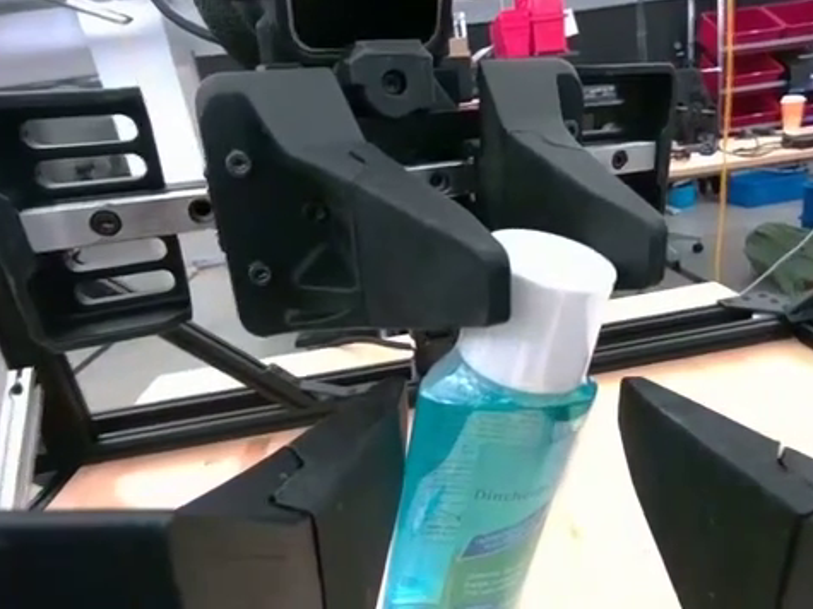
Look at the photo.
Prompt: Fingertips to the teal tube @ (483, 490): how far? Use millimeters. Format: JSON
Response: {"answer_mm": 20}

